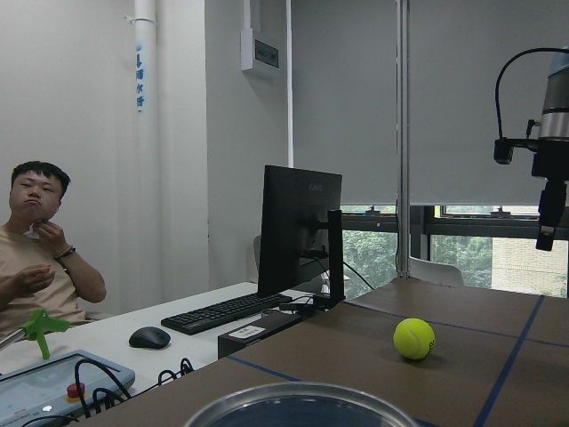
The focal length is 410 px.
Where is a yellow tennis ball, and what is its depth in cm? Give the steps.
Pixel: (413, 337)
Edge pixels: (393, 338), (435, 338)
Size in pixels = 435 − 393 = 42 px
True size ≈ 6.7 cm
Distance from the camera = focal length × true size / size in pixels = 410 × 6.7 / 42 = 65.4 cm
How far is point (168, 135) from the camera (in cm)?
244.7
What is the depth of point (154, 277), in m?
2.510
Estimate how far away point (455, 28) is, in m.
2.388
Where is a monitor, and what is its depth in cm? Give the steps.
Pixel: (300, 224)
Edge pixels: (301, 282), (305, 170)
Size in pixels = √((305 − 301)² + (282 − 170)²) = 112 px
True size ≈ 31.0 cm
Distance from the camera = focal length × true size / size in pixels = 410 × 31.0 / 112 = 113.5 cm
